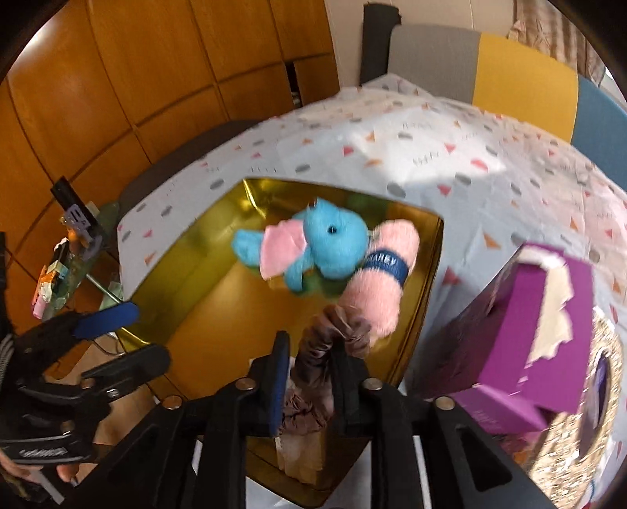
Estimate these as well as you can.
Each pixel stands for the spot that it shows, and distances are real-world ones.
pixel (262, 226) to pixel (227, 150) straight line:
371 millimeters.
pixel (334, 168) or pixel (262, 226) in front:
Pixel (262, 226).
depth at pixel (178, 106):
682 millimeters.
